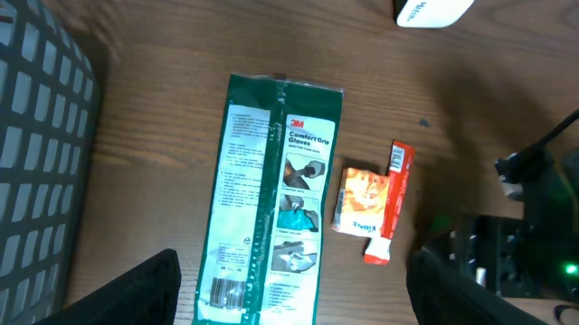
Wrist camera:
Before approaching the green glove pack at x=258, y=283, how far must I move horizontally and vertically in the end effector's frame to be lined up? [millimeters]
36 left, 188 down
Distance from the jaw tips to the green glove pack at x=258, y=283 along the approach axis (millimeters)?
160
